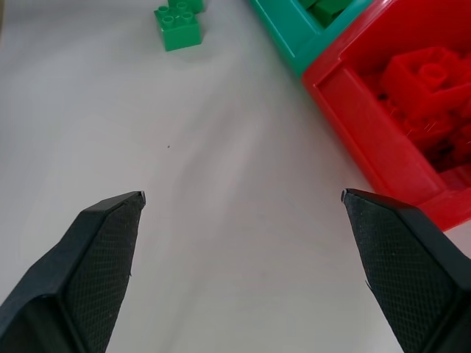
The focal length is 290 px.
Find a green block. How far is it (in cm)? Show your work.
Pixel: (180, 29)
Edges: (160, 30), (196, 20)
Size in the image = sqrt((196 - 160)**2 + (30 - 20)**2) = 37 px
True size ~ 3.1 cm
Depth = focal length * true size / size in the image = 290 * 3.1 / 37 = 24.3 cm
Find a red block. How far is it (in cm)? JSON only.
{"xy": [386, 84], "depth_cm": 16.8}
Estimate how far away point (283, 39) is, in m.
0.21
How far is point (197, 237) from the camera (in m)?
0.17
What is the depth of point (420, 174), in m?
0.14
